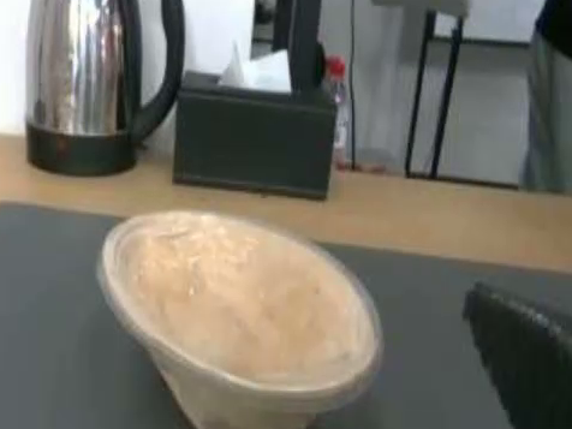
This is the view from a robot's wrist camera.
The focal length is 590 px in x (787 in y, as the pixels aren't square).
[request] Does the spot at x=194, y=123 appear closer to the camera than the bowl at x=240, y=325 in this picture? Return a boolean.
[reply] False
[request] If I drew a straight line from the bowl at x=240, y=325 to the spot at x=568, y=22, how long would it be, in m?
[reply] 0.914 meters
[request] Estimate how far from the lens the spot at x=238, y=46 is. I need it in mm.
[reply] 851 millimeters
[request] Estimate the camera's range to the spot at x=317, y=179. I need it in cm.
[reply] 75.8 centimeters
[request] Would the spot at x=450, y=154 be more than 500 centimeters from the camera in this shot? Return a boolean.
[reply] False
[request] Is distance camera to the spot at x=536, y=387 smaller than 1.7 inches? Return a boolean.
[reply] False
